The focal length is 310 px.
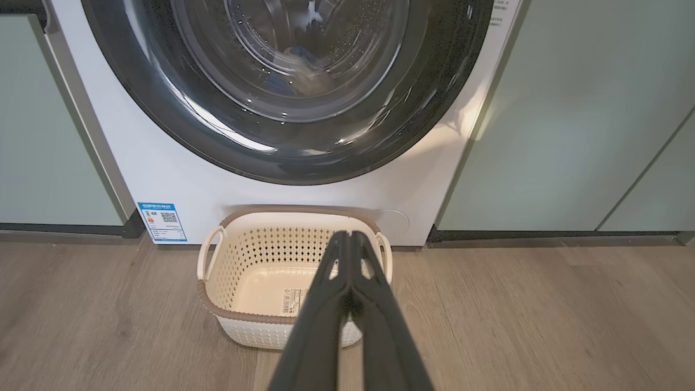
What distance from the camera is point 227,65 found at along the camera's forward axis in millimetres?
441

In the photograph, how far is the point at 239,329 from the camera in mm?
465

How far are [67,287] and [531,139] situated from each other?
93.4 cm

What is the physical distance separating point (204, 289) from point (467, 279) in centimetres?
53.2

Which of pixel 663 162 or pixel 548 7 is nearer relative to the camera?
pixel 548 7

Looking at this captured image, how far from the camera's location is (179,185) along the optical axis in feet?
1.82

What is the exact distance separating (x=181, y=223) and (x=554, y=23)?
0.71 m

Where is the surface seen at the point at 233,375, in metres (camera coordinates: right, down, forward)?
(-0.186, 0.294, 0.501)

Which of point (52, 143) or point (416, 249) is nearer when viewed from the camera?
point (52, 143)

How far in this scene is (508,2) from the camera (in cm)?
38.5

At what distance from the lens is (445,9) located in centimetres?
36.4

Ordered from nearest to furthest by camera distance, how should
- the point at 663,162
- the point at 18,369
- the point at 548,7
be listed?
1. the point at 548,7
2. the point at 18,369
3. the point at 663,162

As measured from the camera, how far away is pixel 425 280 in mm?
672

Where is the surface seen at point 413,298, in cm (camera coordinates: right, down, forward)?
(13.5, 21.2, 63.7)

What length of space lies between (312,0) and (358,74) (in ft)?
0.36

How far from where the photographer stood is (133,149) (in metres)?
0.50

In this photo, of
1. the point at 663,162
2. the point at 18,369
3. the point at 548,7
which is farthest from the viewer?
the point at 663,162

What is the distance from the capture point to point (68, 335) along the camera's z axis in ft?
1.76

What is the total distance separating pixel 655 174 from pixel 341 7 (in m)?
0.73

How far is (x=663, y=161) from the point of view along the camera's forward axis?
1.968 feet

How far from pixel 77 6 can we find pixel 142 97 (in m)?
0.13

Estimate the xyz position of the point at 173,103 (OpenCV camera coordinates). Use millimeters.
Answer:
(-242, -128, 427)

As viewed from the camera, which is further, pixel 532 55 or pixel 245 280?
pixel 245 280
